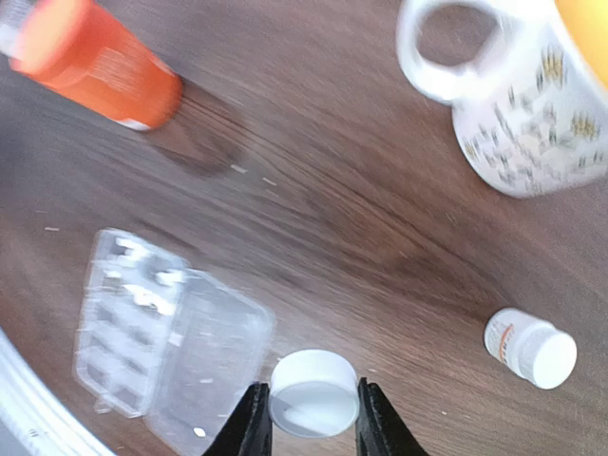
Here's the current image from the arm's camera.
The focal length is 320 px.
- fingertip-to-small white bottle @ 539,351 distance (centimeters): 11.1
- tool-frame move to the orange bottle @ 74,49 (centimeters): left by 11.3, up by 12.0, forward by 7.1
